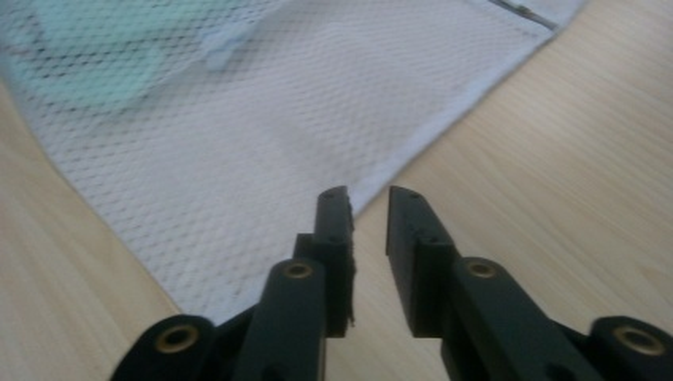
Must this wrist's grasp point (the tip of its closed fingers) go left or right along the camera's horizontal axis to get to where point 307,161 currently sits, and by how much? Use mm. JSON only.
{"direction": "left", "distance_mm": 25}

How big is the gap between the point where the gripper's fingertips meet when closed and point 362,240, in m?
0.067

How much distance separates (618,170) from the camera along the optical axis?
205 mm

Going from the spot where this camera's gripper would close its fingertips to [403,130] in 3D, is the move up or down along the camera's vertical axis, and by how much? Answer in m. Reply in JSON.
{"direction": "up", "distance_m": 0.043}

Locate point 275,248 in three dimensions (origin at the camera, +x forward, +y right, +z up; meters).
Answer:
(0.172, -0.030, -0.029)

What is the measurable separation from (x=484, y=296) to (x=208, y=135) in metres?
0.184

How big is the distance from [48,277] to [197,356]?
16.0 centimetres

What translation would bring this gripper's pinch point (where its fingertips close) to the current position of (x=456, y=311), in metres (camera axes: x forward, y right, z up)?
(-0.044, 0.015, -0.018)

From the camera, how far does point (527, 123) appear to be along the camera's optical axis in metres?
0.220

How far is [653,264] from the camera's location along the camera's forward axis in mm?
177

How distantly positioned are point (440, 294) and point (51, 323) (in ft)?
0.565

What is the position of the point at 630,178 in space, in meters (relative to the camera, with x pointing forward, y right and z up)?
(0.202, 0.174, 0.007)

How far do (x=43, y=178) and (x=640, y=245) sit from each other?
325 millimetres

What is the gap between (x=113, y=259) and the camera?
0.168 meters

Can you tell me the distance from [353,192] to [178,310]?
102mm

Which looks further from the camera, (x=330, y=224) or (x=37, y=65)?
(x=37, y=65)

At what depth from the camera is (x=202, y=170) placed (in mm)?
194

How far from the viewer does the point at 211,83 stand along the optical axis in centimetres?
22.6

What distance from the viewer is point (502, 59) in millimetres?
249

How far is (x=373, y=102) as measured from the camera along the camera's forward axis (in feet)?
0.730

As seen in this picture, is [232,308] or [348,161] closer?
[232,308]

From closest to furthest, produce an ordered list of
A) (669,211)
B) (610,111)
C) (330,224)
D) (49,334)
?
1. (330,224)
2. (49,334)
3. (669,211)
4. (610,111)

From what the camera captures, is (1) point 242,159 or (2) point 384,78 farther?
(2) point 384,78

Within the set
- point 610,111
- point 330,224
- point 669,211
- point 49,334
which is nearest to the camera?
point 330,224

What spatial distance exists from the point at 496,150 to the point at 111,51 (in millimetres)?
249

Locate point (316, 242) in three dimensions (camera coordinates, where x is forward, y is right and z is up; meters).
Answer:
(0.077, -0.004, -0.012)

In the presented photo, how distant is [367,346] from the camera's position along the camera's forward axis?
6.00 inches
